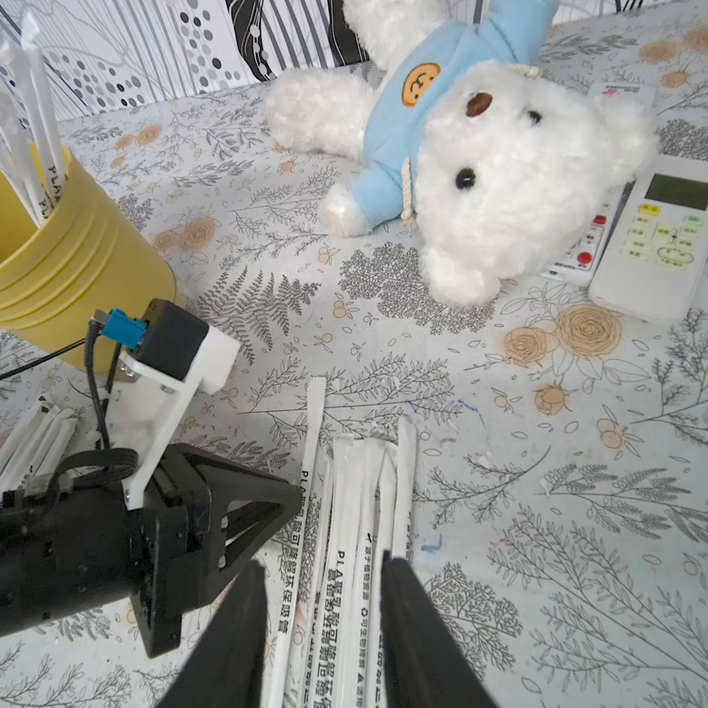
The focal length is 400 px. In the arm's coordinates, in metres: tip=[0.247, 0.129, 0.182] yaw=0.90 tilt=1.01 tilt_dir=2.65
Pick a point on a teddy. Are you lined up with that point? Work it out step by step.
Teddy: pixel (498, 172)
Where the gripper would land, going straight down: (403, 593)
Gap right in the image ~ 0.084 m
Gap up in the image ~ 0.201 m
Image right, in the arm's axes = (cos(yaw), sin(yaw)) = (cos(0.90), sin(0.90)) = (0.622, 0.783)
Image up, in the arm's axes = (-sin(yaw), cos(yaw)) = (-0.783, 0.622)
Move = gap right * image right + gap up * image up = 0.084 * (0.622, 0.783) + 0.201 * (-0.783, 0.622) = (-0.105, 0.191) m
Target = tip + move = (0.247, 0.129) + (-0.105, 0.191) = (0.142, 0.320) m
Distance to move = sqrt((-0.105)**2 + 0.191**2) = 0.218 m
Lined up (within 0.02 m)? 0.218 >= 0.02, so no
